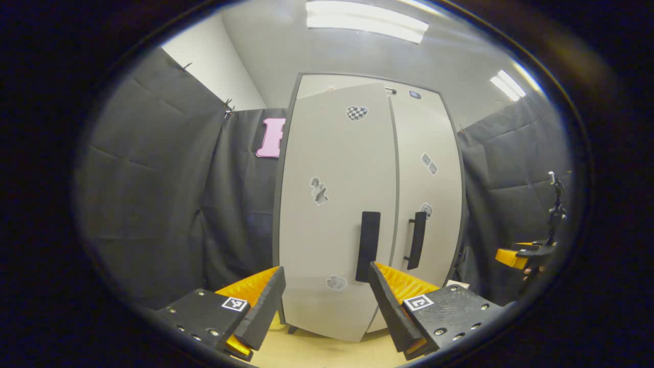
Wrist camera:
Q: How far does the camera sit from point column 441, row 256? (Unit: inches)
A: Around 14.0 in.
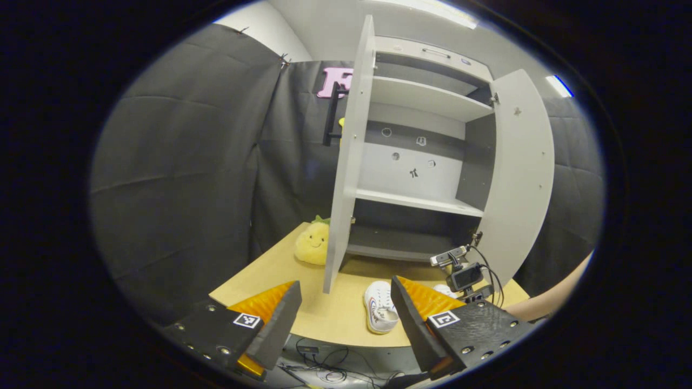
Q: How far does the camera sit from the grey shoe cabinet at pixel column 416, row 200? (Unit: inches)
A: Around 20.6 in.
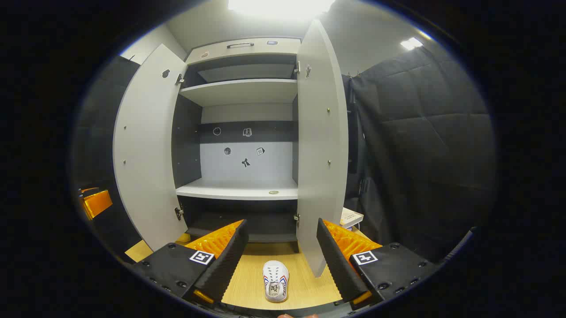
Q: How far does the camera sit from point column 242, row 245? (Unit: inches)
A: Around 4.5 in.
